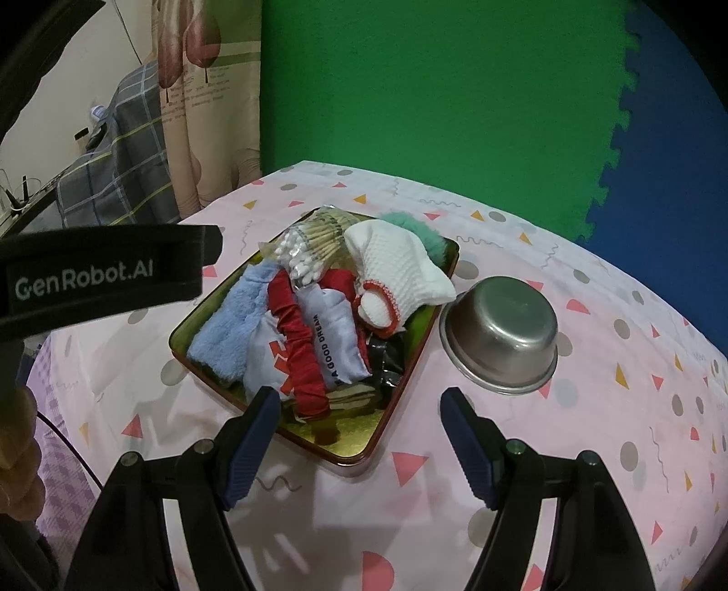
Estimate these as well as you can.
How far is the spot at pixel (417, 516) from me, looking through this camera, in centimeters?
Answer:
Its depth is about 15 centimeters.
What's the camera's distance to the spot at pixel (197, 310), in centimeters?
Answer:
It's about 21 centimeters away.
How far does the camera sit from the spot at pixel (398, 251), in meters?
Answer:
Around 0.19 meters.
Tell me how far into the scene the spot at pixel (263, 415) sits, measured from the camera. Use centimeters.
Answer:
Looks like 9 centimeters.
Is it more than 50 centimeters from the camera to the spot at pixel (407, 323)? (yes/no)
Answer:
No.
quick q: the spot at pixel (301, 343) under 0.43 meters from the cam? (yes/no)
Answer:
Yes.
